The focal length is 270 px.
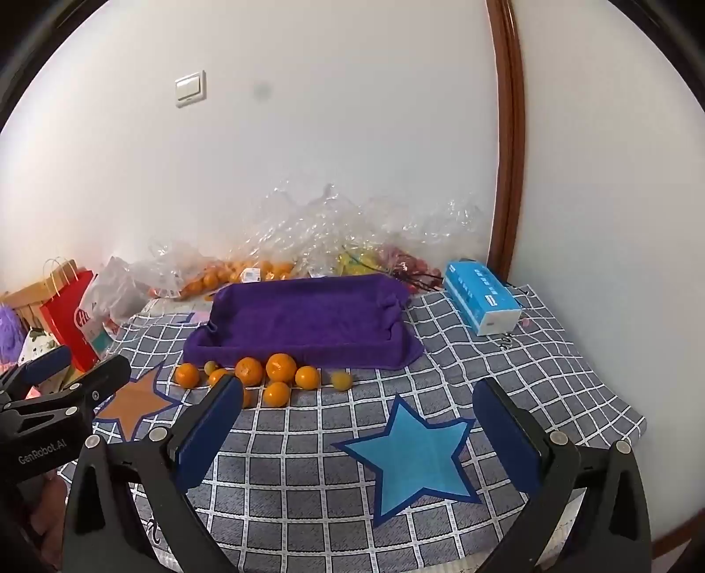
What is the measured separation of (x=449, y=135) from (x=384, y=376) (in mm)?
558

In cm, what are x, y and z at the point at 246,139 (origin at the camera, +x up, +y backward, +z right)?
(36.5, -50.1, -25.2)

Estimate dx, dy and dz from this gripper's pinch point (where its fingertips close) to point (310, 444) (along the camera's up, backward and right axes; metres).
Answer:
(-0.132, -0.153, -0.057)

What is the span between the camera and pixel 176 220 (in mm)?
580

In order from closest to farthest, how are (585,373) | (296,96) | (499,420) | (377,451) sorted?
1. (499,420)
2. (377,451)
3. (585,373)
4. (296,96)

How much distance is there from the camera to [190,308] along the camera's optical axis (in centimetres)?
50.0

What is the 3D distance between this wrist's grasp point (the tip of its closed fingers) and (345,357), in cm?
25.7

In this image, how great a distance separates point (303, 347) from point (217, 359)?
14.5cm

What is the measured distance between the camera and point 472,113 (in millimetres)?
502

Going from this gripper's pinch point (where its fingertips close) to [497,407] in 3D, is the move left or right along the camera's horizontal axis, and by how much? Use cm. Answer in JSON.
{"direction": "right", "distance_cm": 5.0}

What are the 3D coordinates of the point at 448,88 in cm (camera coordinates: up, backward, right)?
(49.4, -46.6, 21.1)

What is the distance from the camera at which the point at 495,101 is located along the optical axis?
47.9cm

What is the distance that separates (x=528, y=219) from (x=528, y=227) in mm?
22

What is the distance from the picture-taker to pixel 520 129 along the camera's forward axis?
0.481m

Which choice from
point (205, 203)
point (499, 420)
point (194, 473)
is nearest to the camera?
point (194, 473)

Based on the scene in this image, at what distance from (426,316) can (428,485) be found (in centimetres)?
29.6

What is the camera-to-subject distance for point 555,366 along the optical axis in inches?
13.79

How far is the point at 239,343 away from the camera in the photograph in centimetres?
42.0

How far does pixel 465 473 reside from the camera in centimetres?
24.3

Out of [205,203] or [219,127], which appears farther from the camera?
[205,203]

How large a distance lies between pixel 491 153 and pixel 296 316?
2.007 feet

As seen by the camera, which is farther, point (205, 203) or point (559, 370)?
point (205, 203)

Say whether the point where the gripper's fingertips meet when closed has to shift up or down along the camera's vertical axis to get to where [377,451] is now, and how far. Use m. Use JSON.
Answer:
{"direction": "down", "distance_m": 0.135}

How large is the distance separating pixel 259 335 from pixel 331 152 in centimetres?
42.1

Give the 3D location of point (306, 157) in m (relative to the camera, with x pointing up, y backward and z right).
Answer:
(0.322, -0.547, -0.116)

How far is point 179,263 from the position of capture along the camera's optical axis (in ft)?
1.850

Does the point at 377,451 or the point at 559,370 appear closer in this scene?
the point at 377,451
